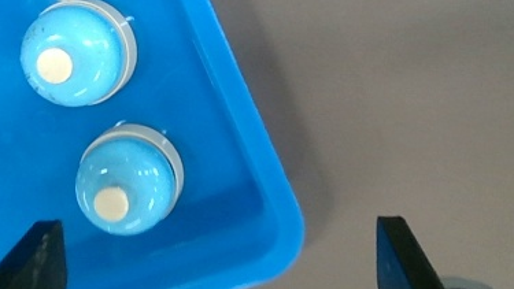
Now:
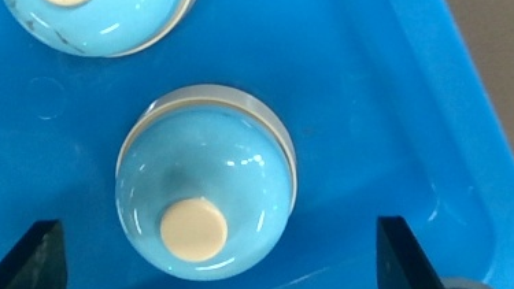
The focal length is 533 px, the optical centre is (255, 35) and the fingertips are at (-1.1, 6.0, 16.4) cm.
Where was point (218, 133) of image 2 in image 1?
[131, 153]
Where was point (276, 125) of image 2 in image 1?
[169, 150]
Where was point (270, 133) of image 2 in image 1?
[163, 155]
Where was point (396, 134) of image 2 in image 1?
[241, 164]
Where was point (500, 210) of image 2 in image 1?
[282, 216]
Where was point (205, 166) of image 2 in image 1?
[121, 171]
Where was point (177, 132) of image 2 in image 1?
[109, 151]
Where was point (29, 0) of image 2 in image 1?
[36, 78]
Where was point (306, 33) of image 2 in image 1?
[191, 99]
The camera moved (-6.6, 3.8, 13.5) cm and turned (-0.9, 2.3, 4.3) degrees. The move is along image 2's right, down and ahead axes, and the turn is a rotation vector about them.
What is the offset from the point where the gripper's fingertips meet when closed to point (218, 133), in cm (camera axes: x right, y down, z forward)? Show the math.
Match in image 1: (131, 153)
Lens distortion: small
With the camera's turn undone = (131, 153) rotated by (0.9, -2.3, -4.3) degrees = (118, 155)
Shift in x = 118 - 218 = -100 px
Pixels from centre = 118 - 255 = -137 px
Depth = (focal length · move right - pixels from centre · move ahead) / shift = (533 · (-6.6) - (-137) · 13.5) / (-100) = (-3517.8 - (-1849.5)) / (-100) = -1668.3 / (-100) = 16.7 cm
Right of the camera = (x - centre x) · depth / focal length = (218 - 255) · 16.7 / 533 = -1.2 cm
Down from the camera = (y - centre y) · depth / focal length = (133 - 35) · 16.7 / 533 = 3.1 cm
Offset = (right, down, depth) - fingertips = (-1.2, 3.1, 16.7) - (-1.1, 6.0, 16.4) = (-0.1, -2.9, 0.3) cm
Would the fingertips close on that exact spot? no
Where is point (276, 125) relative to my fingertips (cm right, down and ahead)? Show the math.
Match in image 1: (169, 150)
Lens distortion: small
With the camera's turn undone = (169, 150) rotated by (0.9, -2.3, -4.3) degrees = (156, 149)
Shift in x = 156 - 276 = -120 px
Pixels from centre = 156 - 255 = -99 px
Depth = (focal length · move right - pixels from centre · move ahead) / shift = (533 · (-6.6) - (-99) · 13.5) / (-120) = (-3517.8 - (-1336.5)) / (-120) = -2181.3 / (-120) = 18.2 cm
Right of the camera = (x - centre x) · depth / focal length = (276 - 255) · 18.2 / 533 = 0.7 cm
Down from the camera = (y - centre y) · depth / focal length = (125 - 35) · 18.2 / 533 = 3.1 cm
Offset = (right, down, depth) - fingertips = (0.7, 3.1, 18.2) - (-1.1, 6.0, 16.4) = (1.8, -2.9, 1.8) cm
Would the fingertips close on that exact spot? no
